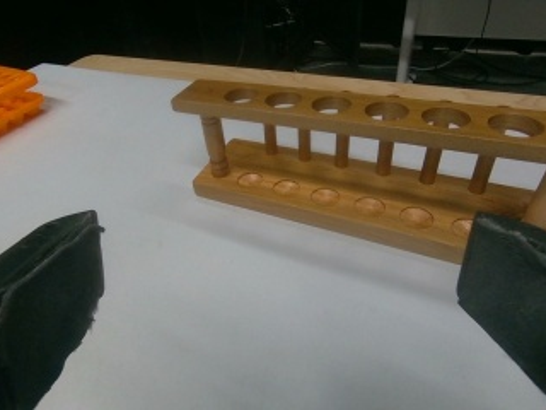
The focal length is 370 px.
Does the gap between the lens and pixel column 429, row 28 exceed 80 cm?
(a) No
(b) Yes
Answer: (b) Yes
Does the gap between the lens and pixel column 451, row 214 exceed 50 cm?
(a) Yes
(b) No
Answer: (b) No
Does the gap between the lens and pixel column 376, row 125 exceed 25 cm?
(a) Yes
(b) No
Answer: (b) No
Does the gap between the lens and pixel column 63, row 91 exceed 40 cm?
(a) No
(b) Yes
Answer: (b) Yes
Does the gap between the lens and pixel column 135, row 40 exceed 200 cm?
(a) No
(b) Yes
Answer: (a) No
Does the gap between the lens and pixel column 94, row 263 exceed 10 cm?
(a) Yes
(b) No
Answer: (b) No
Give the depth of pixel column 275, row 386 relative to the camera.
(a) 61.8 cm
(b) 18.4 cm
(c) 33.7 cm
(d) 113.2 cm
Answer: (b) 18.4 cm
